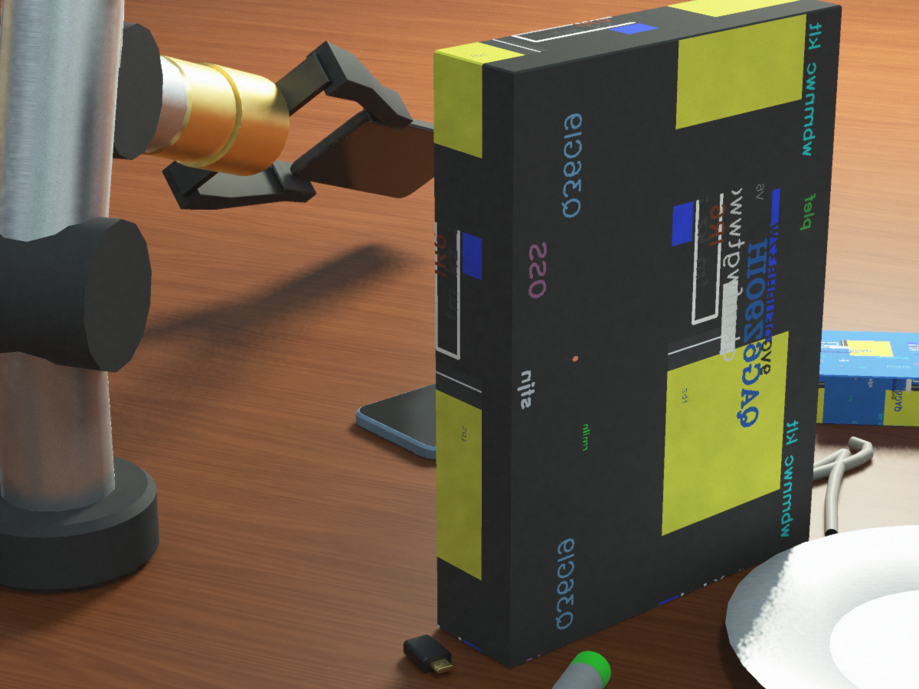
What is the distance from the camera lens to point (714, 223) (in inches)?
37.36

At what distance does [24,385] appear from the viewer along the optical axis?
0.993 m

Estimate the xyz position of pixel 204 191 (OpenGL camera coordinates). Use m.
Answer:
(-0.157, 0.094, -1.318)

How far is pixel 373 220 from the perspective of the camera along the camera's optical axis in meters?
1.553

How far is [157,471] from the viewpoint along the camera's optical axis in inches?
45.00

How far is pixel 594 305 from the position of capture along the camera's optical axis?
914 mm

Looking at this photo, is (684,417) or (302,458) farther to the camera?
(302,458)

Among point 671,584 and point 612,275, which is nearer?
point 612,275

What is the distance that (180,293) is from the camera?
1.407 m

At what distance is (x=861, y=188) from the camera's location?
1625mm

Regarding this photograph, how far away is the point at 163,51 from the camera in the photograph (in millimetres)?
2054

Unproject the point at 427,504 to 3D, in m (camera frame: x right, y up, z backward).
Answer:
(-0.016, -0.082, -1.104)

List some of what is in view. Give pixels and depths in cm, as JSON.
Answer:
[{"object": "box", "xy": [626, 311], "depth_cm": 92.8}, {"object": "phone", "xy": [371, 158], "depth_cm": 141.8}]

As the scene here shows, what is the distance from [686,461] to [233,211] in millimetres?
669

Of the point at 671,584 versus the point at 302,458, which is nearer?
the point at 671,584

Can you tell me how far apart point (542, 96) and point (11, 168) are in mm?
265

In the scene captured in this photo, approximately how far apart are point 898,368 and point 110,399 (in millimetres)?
449

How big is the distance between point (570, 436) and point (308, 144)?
2.824 ft
